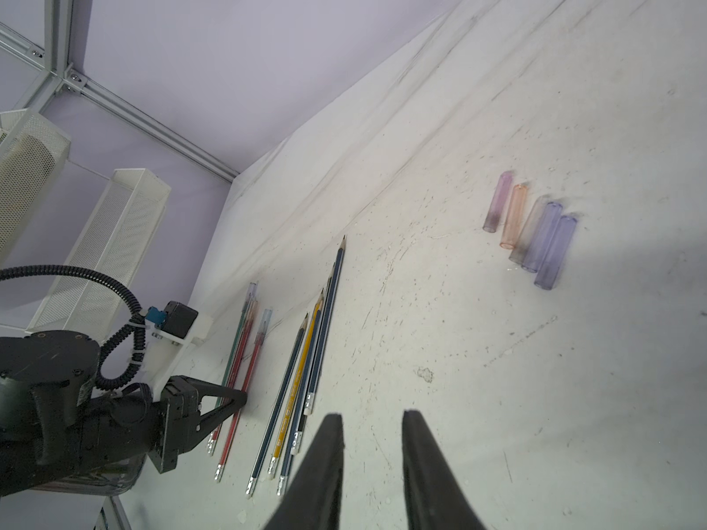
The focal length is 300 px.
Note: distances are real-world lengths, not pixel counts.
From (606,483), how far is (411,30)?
0.530 metres

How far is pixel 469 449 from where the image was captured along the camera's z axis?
0.620 feet

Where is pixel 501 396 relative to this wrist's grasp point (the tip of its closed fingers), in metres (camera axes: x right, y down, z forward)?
(0.089, 0.029, 0.090)

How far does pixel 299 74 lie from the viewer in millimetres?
560

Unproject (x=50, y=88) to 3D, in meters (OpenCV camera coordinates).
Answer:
(-0.632, -0.344, 0.647)

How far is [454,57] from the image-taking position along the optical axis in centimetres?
34.0

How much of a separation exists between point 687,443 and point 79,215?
91.9 centimetres

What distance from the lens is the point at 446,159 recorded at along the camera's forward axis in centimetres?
29.2

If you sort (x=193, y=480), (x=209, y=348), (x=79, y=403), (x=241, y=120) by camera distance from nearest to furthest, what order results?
1. (x=79, y=403)
2. (x=193, y=480)
3. (x=209, y=348)
4. (x=241, y=120)

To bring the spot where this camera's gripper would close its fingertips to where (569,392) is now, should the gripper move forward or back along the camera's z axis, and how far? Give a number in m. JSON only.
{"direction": "forward", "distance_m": 0.065}

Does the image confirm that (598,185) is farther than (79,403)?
No

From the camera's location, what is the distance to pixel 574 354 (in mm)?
166

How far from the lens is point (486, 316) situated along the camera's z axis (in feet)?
0.688

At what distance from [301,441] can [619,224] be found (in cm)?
31.0

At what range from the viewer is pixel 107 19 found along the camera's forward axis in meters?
0.552

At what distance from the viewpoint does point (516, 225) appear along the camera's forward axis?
21.1cm

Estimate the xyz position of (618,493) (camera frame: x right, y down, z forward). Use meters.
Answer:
(0.126, 0.101, 0.137)

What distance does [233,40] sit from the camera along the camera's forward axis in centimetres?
53.2

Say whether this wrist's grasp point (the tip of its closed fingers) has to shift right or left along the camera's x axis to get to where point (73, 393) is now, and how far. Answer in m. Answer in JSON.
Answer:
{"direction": "left", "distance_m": 0.224}

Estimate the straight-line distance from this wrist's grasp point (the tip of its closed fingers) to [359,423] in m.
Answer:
0.179

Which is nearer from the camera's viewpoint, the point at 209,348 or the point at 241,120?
the point at 209,348

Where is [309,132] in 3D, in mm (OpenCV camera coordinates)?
(-85, -242, 581)

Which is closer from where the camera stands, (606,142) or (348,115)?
(606,142)

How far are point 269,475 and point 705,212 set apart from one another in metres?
0.392

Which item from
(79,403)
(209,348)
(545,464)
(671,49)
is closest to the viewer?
(545,464)

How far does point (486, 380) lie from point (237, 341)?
0.377 m

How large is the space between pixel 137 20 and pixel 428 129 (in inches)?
22.66
